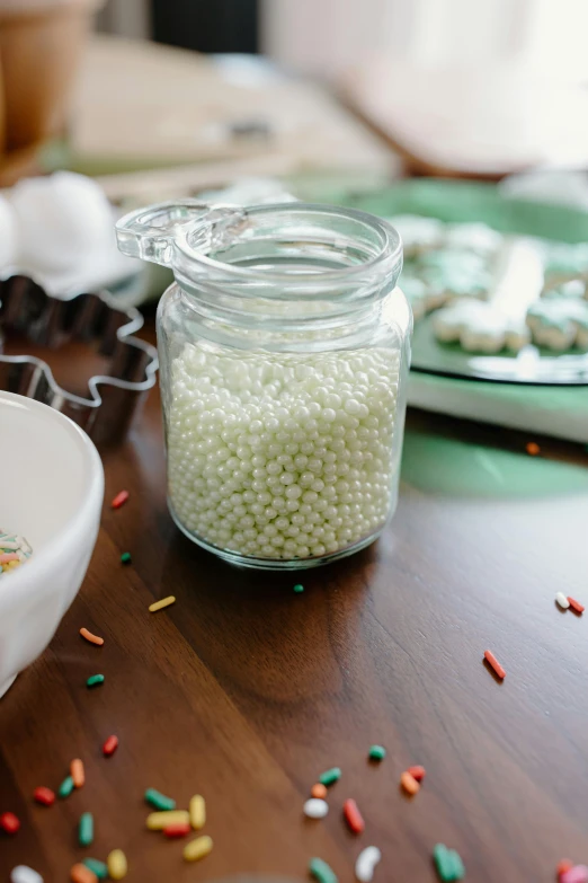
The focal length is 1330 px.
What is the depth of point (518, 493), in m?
0.37
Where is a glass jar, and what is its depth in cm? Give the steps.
Pixel: (279, 377)
Endpoints: (259, 208), (300, 566)
Size in pixels = sqrt((300 - 259)**2 + (566 - 208)**2) = 360 px
Physical size ~ 8.8 cm
Distance = focal length * physical size / size in pixels = 1330 * 8.8 / 360 = 32.5 cm
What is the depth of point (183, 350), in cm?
33.4
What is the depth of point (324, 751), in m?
0.29
